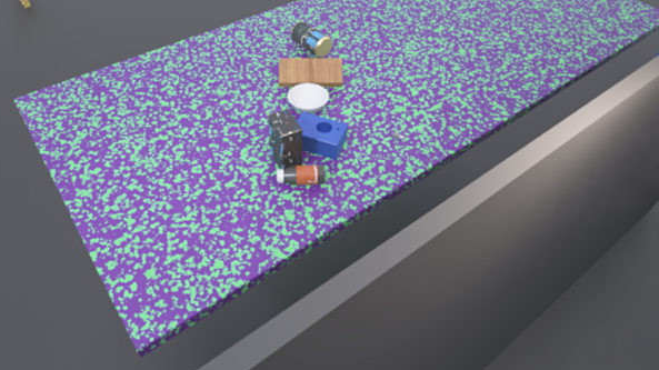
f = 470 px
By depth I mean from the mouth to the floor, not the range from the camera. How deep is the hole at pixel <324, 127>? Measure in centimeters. 2.6 cm
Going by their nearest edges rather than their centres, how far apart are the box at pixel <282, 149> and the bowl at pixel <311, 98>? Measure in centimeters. 11.3 cm
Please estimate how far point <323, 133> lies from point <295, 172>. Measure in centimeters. 13.4 cm
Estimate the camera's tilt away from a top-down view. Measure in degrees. 41°
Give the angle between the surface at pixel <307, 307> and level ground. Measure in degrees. 0°
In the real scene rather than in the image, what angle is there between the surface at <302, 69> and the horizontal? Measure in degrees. 19°
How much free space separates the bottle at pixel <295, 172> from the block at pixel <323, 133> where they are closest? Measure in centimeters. 5.3 cm
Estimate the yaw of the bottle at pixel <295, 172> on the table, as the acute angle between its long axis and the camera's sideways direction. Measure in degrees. 5°
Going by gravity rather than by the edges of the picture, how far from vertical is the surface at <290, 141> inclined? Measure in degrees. 0°
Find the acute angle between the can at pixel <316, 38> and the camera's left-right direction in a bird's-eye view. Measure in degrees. 48°
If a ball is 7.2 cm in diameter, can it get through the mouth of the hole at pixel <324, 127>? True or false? False
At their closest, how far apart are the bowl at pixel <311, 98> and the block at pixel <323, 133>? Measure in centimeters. 3.0 cm
